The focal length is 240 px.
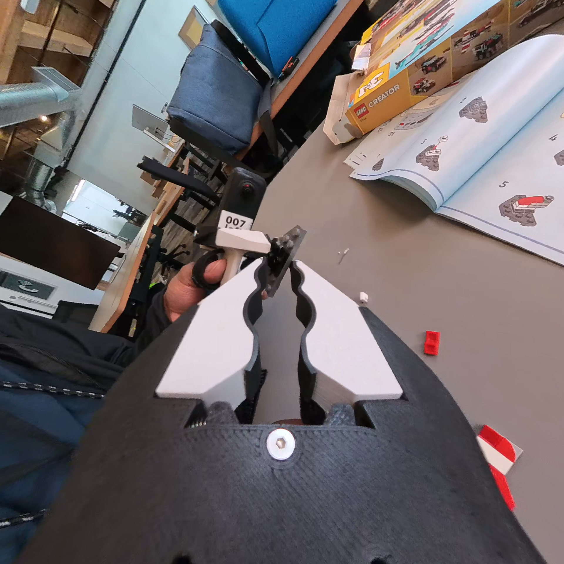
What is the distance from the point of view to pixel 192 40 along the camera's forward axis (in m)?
4.407

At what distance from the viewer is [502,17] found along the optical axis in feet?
0.711

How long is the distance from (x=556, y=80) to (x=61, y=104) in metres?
6.462

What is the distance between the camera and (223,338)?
3.16 inches

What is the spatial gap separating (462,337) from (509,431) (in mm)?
55

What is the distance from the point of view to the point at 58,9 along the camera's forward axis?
3.736m

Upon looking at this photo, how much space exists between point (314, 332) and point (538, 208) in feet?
0.639

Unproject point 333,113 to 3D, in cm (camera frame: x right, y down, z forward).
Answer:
(8.5, -27.9, 39.2)

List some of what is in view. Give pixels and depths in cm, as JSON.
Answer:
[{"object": "instruction booklet", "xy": [488, 158], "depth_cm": 19.2}, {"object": "dark grey plate", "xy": [294, 242], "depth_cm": 13.8}, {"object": "yellow set box", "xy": [427, 67], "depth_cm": 26.0}, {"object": "red brick", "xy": [432, 342], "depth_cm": 17.0}]

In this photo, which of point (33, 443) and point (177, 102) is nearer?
point (33, 443)

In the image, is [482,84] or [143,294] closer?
[482,84]

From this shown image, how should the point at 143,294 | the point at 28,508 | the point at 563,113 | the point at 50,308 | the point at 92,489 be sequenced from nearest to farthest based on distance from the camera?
1. the point at 92,489
2. the point at 563,113
3. the point at 28,508
4. the point at 143,294
5. the point at 50,308

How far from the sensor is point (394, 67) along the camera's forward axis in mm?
280

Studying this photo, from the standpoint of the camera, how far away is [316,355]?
0.246ft

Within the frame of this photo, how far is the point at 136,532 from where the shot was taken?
3.9 centimetres

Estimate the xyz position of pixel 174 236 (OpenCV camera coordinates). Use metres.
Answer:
(-2.109, -0.903, 4.649)

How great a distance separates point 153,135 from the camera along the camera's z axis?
135.87 inches

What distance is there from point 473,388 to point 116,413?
18.8 centimetres
